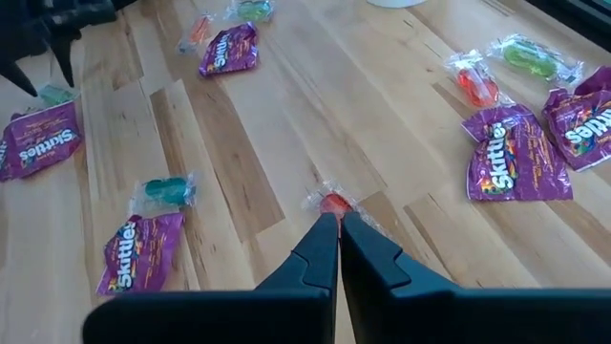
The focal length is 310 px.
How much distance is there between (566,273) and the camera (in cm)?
20.5

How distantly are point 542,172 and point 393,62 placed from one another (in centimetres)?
16.8

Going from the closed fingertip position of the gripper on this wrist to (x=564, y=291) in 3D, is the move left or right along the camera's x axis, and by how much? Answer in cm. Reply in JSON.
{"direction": "right", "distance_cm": 2.0}

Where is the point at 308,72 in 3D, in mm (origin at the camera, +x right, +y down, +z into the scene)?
(0, -109, 338)

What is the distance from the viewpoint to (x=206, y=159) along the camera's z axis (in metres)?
0.313

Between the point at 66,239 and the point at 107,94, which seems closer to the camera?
the point at 66,239

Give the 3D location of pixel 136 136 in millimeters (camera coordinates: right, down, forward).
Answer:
(-195, -41, 349)

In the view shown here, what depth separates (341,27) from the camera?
0.360 metres

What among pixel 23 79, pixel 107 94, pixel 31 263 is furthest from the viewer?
pixel 107 94

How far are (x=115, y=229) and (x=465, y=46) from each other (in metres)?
0.388

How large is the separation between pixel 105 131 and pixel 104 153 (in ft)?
0.108

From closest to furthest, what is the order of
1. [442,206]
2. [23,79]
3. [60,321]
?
1. [442,206]
2. [60,321]
3. [23,79]

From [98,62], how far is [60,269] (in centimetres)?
29.1

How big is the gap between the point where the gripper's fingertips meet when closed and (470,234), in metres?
0.163

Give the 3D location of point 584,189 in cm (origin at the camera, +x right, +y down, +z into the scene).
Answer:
(20.2, 1.2, 22.6)

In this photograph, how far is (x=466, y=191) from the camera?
244 mm

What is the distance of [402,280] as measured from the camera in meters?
0.061

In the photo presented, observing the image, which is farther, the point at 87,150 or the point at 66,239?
the point at 87,150

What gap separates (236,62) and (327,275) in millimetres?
344

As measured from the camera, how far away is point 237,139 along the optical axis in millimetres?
315

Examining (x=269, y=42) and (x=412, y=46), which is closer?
(x=412, y=46)

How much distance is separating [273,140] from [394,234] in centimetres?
14.4

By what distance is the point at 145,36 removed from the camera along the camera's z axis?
0.436m

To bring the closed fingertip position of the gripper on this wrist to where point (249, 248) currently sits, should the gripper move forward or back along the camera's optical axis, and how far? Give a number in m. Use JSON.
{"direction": "forward", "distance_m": 0.150}

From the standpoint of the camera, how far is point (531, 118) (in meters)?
0.248

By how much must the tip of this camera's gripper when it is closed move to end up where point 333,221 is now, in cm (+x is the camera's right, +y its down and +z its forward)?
(-0.3, -0.4, -1.4)

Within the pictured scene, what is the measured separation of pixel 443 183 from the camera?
250mm
